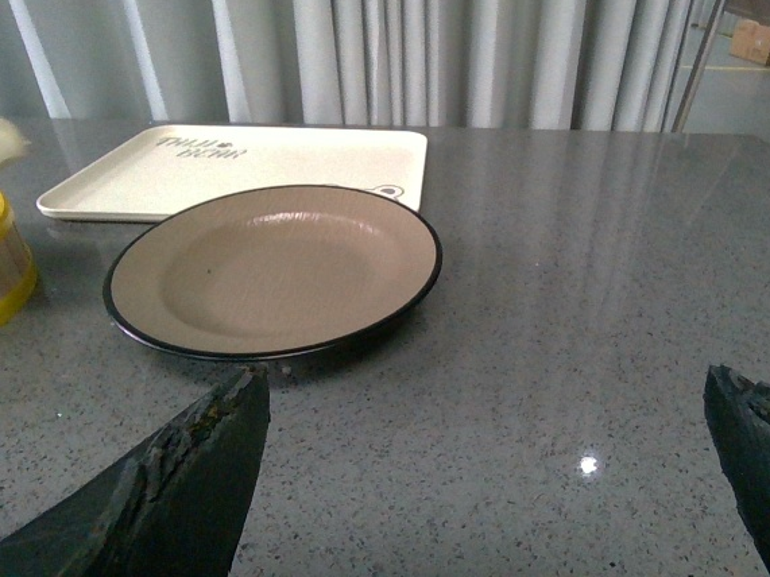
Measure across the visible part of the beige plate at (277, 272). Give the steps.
Physical size ≈ 21.8 cm
Edges: (107, 305), (438, 239)
Apparent size = √((438 - 107)² + (305 - 239)²) = 338 px
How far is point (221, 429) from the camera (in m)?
0.082
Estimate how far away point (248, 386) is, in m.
0.092
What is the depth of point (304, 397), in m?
0.324
